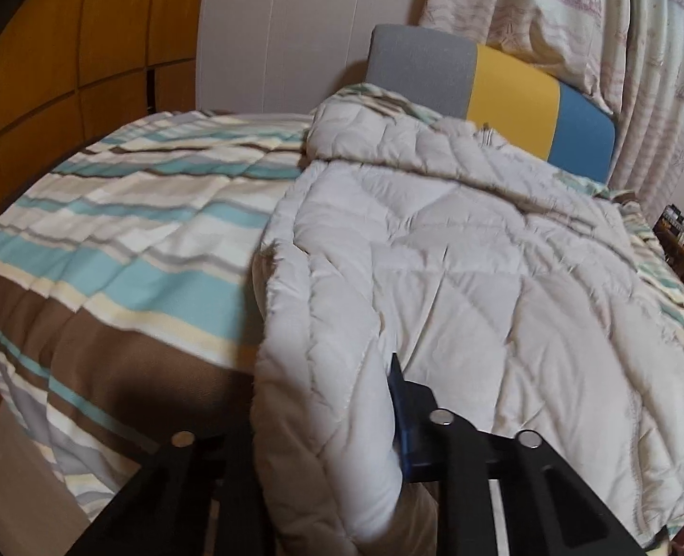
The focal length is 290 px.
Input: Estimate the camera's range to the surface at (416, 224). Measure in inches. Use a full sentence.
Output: The camera is separated from the surface at (416, 224) by 8.3 inches.
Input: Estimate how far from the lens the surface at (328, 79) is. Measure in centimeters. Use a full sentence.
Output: Seen from the camera, the surface at (328, 79) lies at a depth of 114.3 centimeters.
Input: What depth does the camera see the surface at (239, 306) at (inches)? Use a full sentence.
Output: In this image, the depth of the surface at (239, 306) is roughly 6.4 inches.
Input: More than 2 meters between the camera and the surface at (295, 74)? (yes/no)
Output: no
